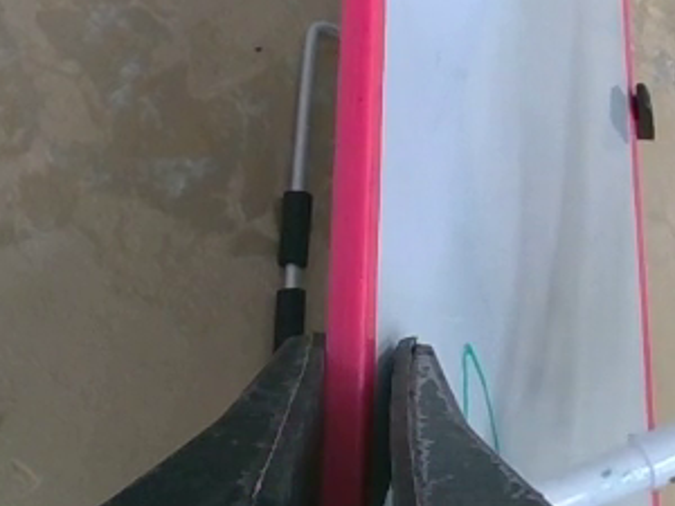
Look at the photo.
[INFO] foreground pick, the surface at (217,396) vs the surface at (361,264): the surface at (361,264)
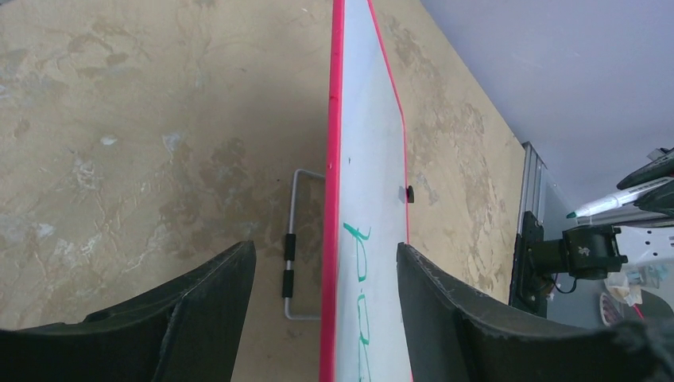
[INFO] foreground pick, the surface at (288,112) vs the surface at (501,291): the surface at (288,112)
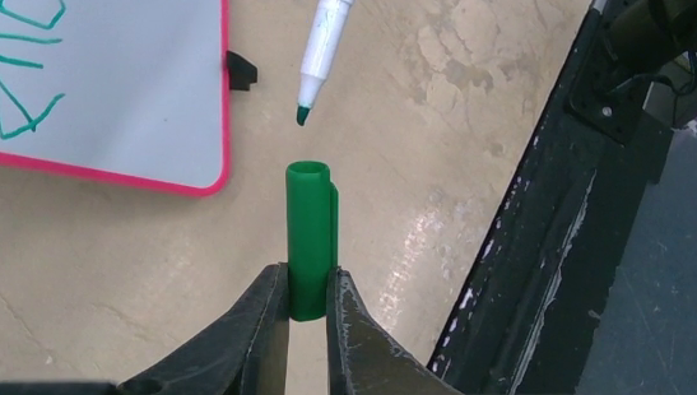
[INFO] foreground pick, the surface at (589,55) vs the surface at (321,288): the surface at (321,288)
